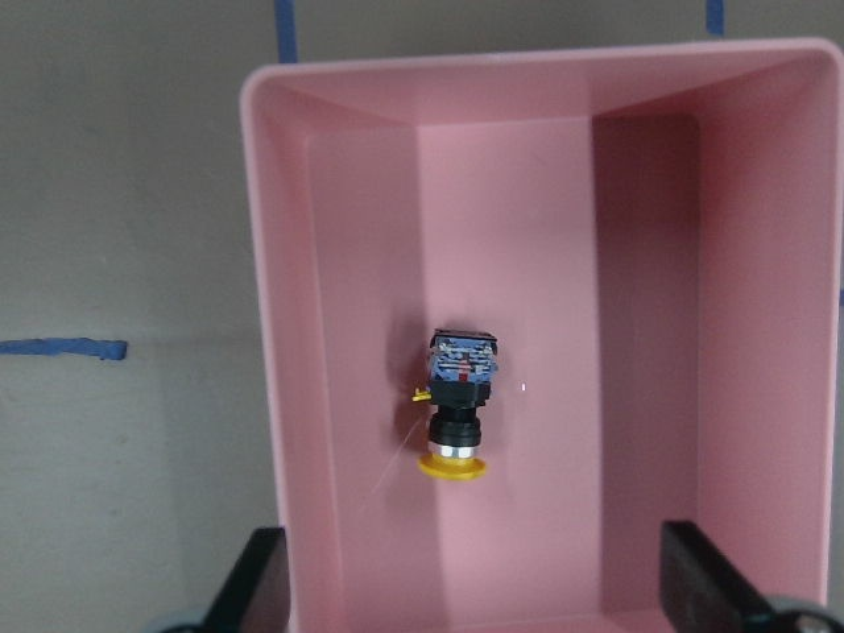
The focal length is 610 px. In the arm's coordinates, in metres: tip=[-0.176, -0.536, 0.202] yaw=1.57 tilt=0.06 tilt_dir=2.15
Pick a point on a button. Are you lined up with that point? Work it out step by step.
Button: at (458, 402)
Spot straight below the gripper: (433, 402)
Gap right in the image ~ 0.013 m
Gap up in the image ~ 0.000 m
Image right, in the arm's axes = (cos(yaw), sin(yaw)) = (cos(1.57), sin(1.57)) = (0.001, 1.000)
Image up, in the arm's axes = (-sin(yaw), cos(yaw)) = (-1.000, 0.001)
Move = gap right * image right + gap up * image up = 0.013 * (0.001, 1.000) + 0.000 * (-1.000, 0.001) = (0.000, 0.013) m
New position = tip + move = (-0.176, -0.536) + (0.000, 0.013) = (-0.176, -0.523) m
Length of the move = sqrt(0.000**2 + 0.013**2) = 0.013 m
Lined up (within 0.02 m)? 0.013 < 0.02, so yes
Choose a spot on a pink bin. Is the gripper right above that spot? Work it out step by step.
Pink bin: at (292, 397)
Spot straight below the gripper: (433, 402)
Gap right in the image ~ -0.065 m
Gap up in the image ~ 0.015 m
Image right, in the arm's axes = (cos(yaw), sin(yaw)) = (cos(1.57), sin(1.57)) = (0.001, 1.000)
Image up, in the arm's axes = (-sin(yaw), cos(yaw)) = (-1.000, 0.001)
Move = gap right * image right + gap up * image up = -0.065 * (0.001, 1.000) + 0.015 * (-1.000, 0.001) = (-0.015, -0.065) m
New position = tip + move = (-0.176, -0.536) + (-0.015, -0.065) = (-0.191, -0.601) m
Length of the move = sqrt((-0.015)**2 + (-0.065)**2) = 0.067 m
Lined up (within 0.02 m)? 0.067 >= 0.02, so no
